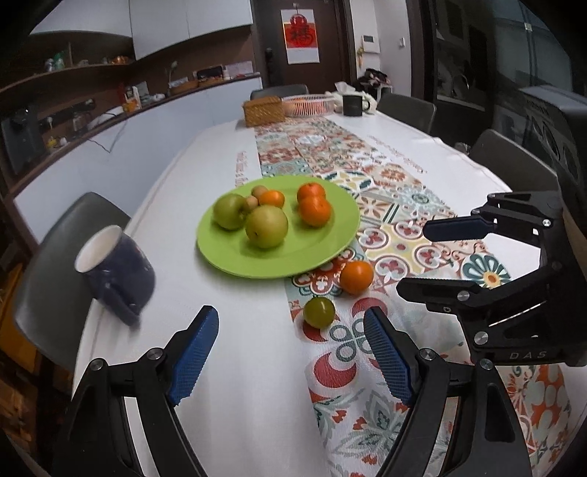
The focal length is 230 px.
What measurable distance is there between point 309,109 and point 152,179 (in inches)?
44.94

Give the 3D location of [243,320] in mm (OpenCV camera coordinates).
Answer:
(-47, 70, 211)

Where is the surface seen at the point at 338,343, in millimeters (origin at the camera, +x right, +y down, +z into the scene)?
(41, 83, 183)

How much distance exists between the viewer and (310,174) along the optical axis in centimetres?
41.6

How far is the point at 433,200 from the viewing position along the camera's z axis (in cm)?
32.2

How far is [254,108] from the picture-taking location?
741 mm

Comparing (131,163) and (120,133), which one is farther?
(131,163)

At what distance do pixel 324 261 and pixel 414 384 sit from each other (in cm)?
16.9

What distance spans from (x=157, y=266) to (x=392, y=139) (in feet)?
2.190

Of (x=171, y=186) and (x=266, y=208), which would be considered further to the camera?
(x=171, y=186)

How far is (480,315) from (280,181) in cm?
34.4

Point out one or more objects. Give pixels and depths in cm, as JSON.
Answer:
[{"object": "pink basket", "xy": [308, 105], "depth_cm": 79.7}, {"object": "small green fruit", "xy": [318, 312], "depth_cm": 18.4}, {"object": "green plate", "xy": [294, 253], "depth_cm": 25.4}, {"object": "black mug", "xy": [352, 105], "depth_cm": 76.6}, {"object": "dark blue mug", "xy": [117, 275], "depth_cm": 18.9}, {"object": "wicker box", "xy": [263, 110], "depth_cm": 75.7}]

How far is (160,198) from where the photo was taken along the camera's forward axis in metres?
0.440

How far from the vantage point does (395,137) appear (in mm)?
576

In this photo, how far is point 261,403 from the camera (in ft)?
0.496

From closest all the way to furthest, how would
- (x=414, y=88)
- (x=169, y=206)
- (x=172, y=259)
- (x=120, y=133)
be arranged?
(x=172, y=259)
(x=169, y=206)
(x=120, y=133)
(x=414, y=88)

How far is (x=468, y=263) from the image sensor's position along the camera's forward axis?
22.1 cm

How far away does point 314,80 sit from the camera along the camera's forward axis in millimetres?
1866
